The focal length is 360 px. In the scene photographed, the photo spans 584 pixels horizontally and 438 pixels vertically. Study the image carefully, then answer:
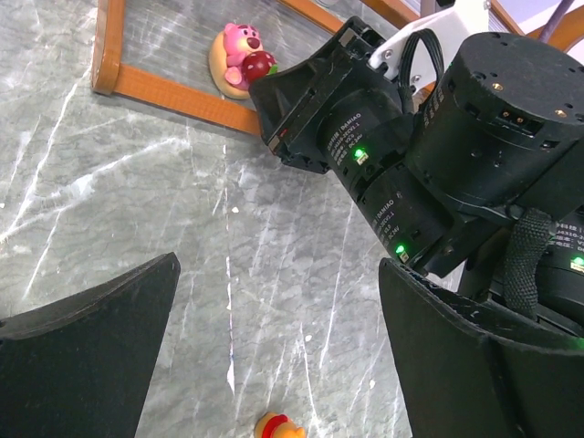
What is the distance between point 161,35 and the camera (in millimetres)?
306

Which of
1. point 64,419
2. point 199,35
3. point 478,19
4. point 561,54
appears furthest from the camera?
point 199,35

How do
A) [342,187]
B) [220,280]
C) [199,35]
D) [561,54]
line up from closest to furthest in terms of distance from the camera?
1. [561,54]
2. [220,280]
3. [199,35]
4. [342,187]

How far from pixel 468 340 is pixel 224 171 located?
27.7cm

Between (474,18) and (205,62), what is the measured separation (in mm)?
228

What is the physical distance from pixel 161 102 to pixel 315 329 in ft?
0.814

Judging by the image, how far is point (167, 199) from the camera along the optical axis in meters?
0.284

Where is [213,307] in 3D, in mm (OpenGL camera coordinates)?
(-63, -71, -291)

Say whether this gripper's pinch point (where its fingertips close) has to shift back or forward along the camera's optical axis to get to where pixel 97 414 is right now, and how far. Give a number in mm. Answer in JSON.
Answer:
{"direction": "back", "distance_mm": 60}

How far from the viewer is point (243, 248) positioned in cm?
32.0

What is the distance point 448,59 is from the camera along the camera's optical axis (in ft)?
0.720

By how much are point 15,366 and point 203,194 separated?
0.810 ft

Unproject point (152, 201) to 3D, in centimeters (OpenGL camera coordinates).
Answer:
(-10.7, 1.6, -27.6)

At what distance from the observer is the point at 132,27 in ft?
0.955

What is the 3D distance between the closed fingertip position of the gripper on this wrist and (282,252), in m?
0.198

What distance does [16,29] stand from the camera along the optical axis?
239 mm

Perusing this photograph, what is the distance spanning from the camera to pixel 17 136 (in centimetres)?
22.8

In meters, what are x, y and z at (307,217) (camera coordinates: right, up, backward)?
(0.017, 0.004, -0.375)

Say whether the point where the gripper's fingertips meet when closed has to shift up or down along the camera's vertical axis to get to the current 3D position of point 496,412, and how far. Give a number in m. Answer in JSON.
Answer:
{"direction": "down", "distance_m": 0.018}

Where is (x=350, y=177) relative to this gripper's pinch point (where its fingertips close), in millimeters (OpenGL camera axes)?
(41, 44, -62)

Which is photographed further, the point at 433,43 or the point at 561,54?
the point at 433,43

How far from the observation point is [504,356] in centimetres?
6.0

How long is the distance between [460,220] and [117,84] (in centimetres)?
24.0

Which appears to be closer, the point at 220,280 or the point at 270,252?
the point at 220,280

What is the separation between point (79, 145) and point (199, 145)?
0.305 ft

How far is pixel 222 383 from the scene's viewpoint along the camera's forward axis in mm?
283

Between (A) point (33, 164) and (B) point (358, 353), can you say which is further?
(B) point (358, 353)
